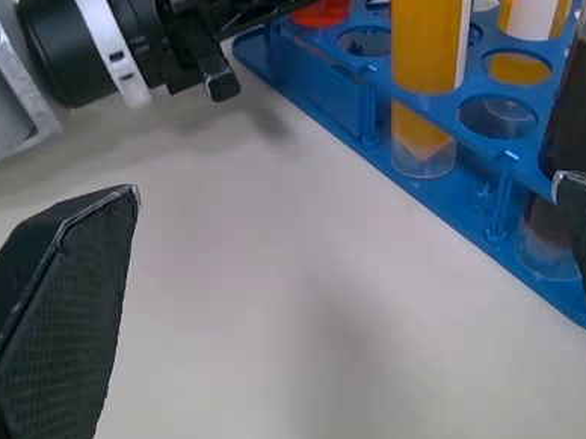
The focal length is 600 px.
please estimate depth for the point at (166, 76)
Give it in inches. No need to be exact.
~9 in.
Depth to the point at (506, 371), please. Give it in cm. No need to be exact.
~19 cm.
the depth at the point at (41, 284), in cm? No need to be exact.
~7 cm.
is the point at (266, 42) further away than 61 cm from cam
No.
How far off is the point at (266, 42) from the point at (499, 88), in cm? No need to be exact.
~13 cm.
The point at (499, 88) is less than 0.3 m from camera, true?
Yes.
